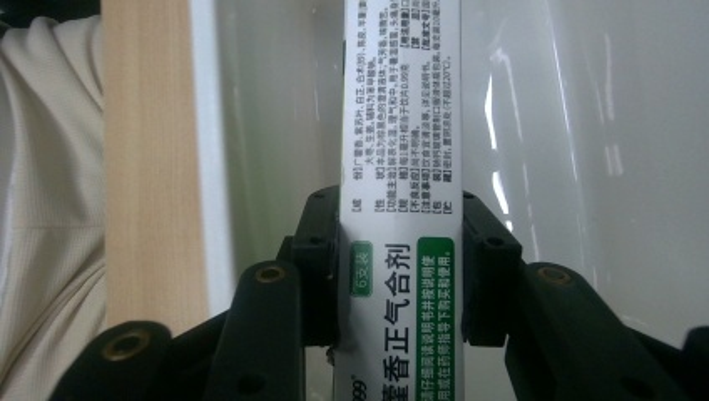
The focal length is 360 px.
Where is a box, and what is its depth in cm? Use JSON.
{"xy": [393, 126], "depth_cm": 8.7}
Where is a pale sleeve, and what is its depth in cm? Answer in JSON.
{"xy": [40, 208], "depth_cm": 25.5}
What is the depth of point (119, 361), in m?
0.05
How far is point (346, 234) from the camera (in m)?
0.09
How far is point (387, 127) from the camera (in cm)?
8.7
